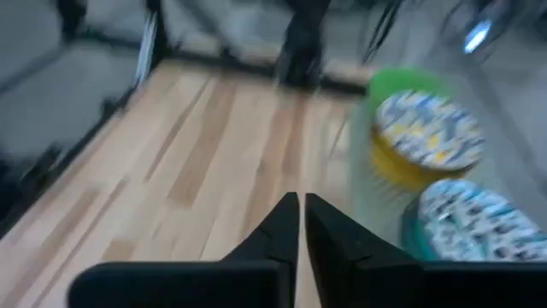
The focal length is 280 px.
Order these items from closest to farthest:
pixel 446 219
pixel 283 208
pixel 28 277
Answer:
pixel 283 208
pixel 446 219
pixel 28 277

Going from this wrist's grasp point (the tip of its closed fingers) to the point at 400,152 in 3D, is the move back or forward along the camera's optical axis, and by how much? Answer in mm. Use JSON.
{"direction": "forward", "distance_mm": 186}

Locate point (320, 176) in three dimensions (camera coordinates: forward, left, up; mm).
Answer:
(531, -86, -37)

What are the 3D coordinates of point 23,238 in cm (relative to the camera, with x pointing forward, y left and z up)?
(38.6, 35.2, -11.3)

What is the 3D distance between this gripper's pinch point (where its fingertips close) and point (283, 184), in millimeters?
399

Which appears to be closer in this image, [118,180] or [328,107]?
[118,180]

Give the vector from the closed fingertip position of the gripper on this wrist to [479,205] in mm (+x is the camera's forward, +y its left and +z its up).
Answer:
(146, -178, -26)

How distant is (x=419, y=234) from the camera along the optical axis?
23.8 cm

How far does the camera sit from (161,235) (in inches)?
16.30

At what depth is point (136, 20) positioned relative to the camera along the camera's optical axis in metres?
0.801

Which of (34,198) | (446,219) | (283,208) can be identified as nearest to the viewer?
(283,208)

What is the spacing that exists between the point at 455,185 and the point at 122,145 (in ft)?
1.731

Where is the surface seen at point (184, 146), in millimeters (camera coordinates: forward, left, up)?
(537, 177, 20)

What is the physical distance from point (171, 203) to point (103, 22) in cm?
63.4

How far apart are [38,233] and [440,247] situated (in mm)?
500

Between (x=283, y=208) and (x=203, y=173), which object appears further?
(x=203, y=173)

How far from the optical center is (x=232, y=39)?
2.283 ft

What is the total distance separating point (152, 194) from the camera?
18.07 inches

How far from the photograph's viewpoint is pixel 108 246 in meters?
0.394

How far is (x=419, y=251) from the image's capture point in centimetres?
23.5

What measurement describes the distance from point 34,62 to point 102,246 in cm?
53.7

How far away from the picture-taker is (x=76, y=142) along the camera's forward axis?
50.6 centimetres

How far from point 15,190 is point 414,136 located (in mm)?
555

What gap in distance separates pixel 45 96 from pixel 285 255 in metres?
0.720

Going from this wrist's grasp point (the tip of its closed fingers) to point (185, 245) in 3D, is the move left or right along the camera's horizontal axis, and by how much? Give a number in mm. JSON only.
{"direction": "left", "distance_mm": 144}

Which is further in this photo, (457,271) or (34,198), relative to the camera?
(34,198)

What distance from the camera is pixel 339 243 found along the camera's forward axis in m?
0.067
